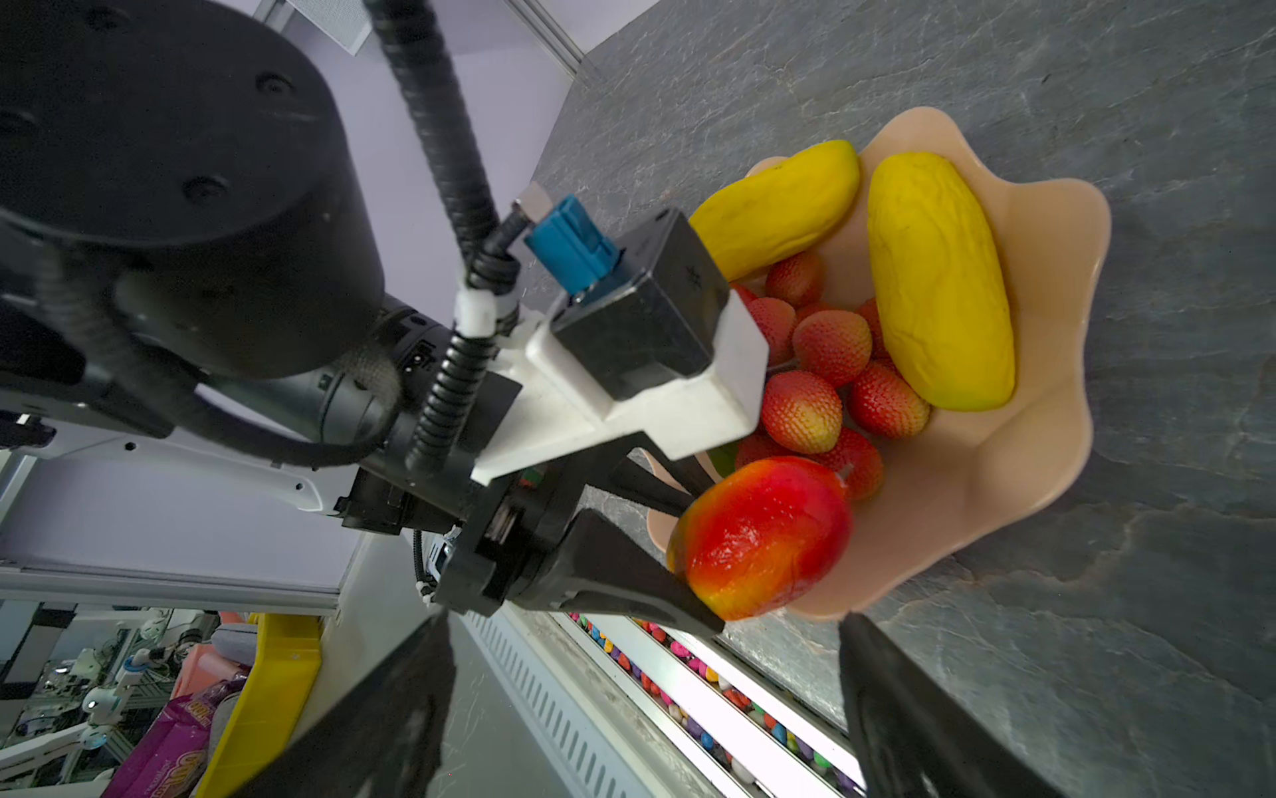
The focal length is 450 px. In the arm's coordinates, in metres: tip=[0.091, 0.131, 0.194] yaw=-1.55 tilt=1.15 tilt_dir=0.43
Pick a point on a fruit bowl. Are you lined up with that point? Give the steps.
Fruit bowl: at (985, 467)
Going straight down, the gripper lands at: (899, 648)
Error right in the image ~ 0.060 m
Error up in the image ~ 0.059 m
Image right, in the arm's axes = (cos(yaw), sin(yaw)) = (cos(-1.55), sin(-1.55)) = (0.021, -1.000)
Image up, in the arm's axes = (-sin(yaw), cos(yaw)) = (1.000, 0.021)
Move = error right * image right + error up * image up = 0.060 * (0.021, -1.000) + 0.059 * (1.000, 0.021) = (0.060, -0.059) m
Goal = tip + move = (0.091, 0.131) + (0.060, -0.059) = (0.151, 0.072) m
Distance to move = sqrt(0.060**2 + (-0.059)**2) = 0.084 m
Lined up (within 0.02 m)? 0.084 >= 0.02, so no
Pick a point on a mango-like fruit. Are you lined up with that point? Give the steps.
Mango-like fruit: at (759, 538)
Going straight down, the gripper lands at: (899, 648)
Error right in the image ~ -0.002 m
Error up in the image ~ 0.029 m
Image right, in the arm's axes = (cos(yaw), sin(yaw)) = (cos(-1.55), sin(-1.55)) = (0.021, -1.000)
Image up, in the arm's axes = (-sin(yaw), cos(yaw)) = (1.000, 0.021)
Move = error right * image right + error up * image up = -0.002 * (0.021, -1.000) + 0.029 * (1.000, 0.021) = (0.029, 0.003) m
Goal = tip + move = (0.091, 0.131) + (0.029, 0.003) = (0.120, 0.134) m
Distance to move = sqrt(0.029**2 + 0.003**2) = 0.029 m
Lined up (within 0.02 m)? 0.029 >= 0.02, so no
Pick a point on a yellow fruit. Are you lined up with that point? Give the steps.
Yellow fruit: at (932, 251)
Going straight down, the gripper lands at: (899, 648)
Error right in the image ~ 0.073 m
Error up in the image ~ 0.137 m
Image right, in the arm's axes = (cos(yaw), sin(yaw)) = (cos(-1.55), sin(-1.55)) = (0.021, -1.000)
Image up, in the arm's axes = (-sin(yaw), cos(yaw)) = (1.000, 0.021)
Move = error right * image right + error up * image up = 0.073 * (0.021, -1.000) + 0.137 * (1.000, 0.021) = (0.139, -0.070) m
Goal = tip + move = (0.091, 0.131) + (0.139, -0.070) = (0.230, 0.061) m
Distance to move = sqrt(0.139**2 + (-0.070)**2) = 0.156 m
Lined up (within 0.02 m)? 0.156 >= 0.02, so no
